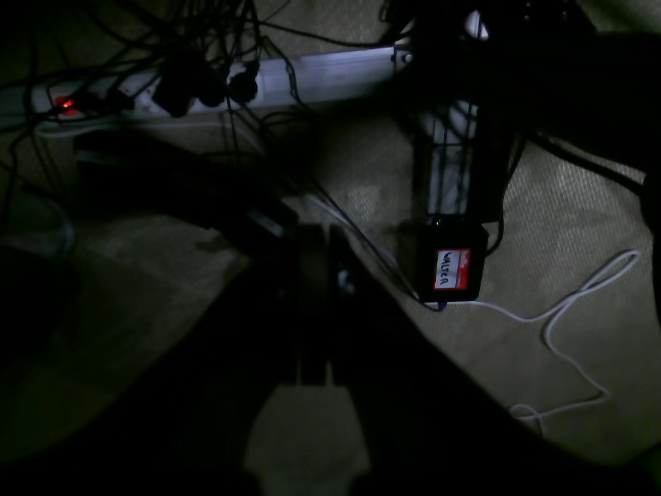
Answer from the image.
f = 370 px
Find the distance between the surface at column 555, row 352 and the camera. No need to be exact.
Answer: 89 cm
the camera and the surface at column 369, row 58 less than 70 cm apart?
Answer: yes
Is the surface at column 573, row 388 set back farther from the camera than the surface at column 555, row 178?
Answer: yes
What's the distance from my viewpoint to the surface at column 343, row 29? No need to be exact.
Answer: 48 cm
